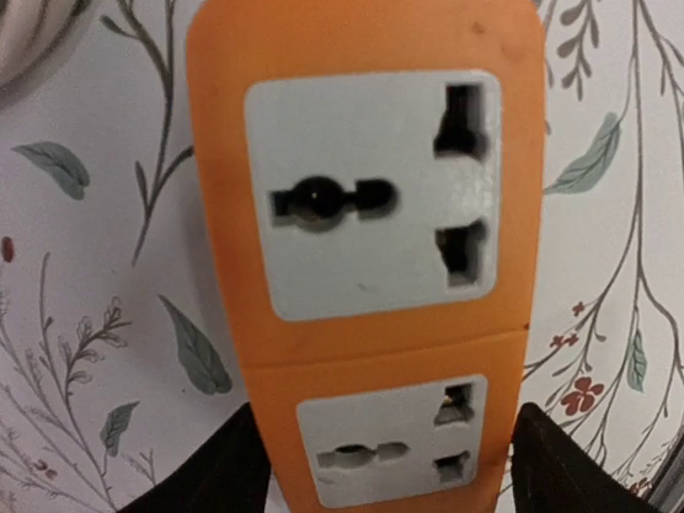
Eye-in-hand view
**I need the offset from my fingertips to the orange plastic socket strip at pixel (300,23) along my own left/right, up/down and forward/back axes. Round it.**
0 in left / 3 in up / 0 in back

